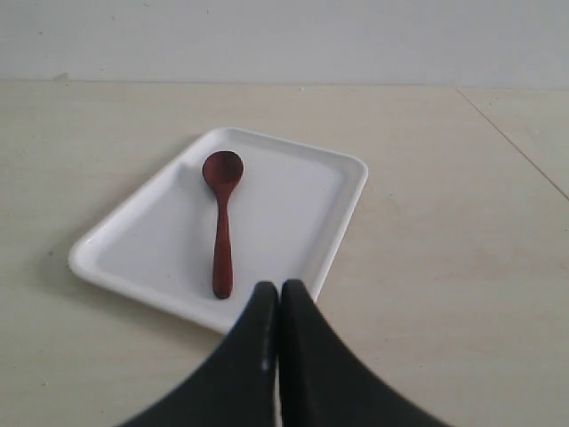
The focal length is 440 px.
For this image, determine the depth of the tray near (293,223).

about 41.0 cm

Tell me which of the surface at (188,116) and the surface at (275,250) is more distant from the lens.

the surface at (188,116)

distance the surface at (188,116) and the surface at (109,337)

about 33.1 cm

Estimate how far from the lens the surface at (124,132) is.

about 52.6 cm

